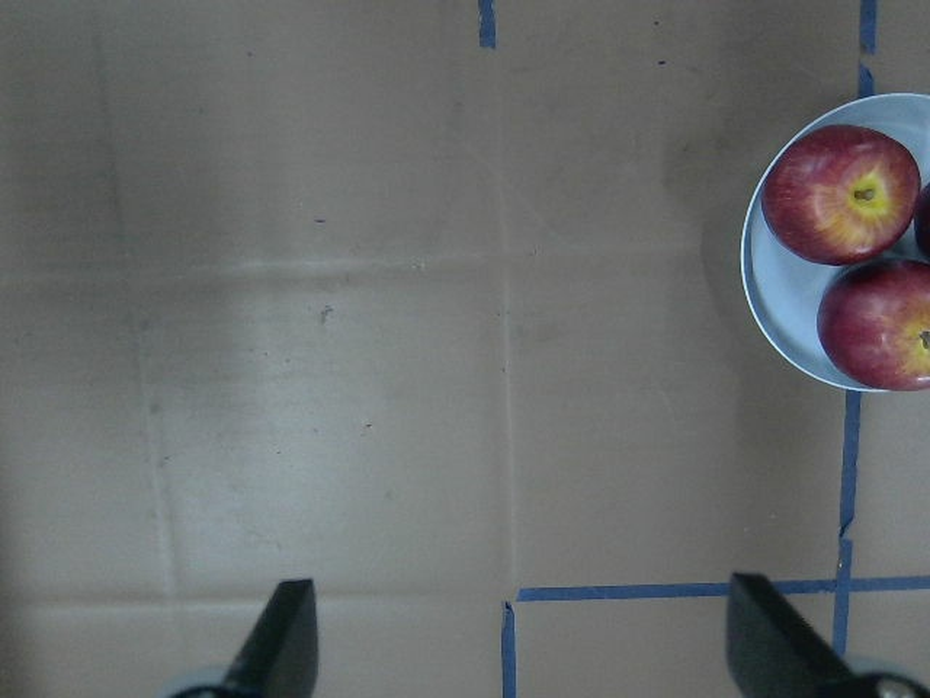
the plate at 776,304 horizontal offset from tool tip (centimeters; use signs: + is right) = 18
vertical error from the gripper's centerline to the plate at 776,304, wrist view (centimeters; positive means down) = -6
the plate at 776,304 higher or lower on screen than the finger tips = higher
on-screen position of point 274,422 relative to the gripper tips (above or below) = above
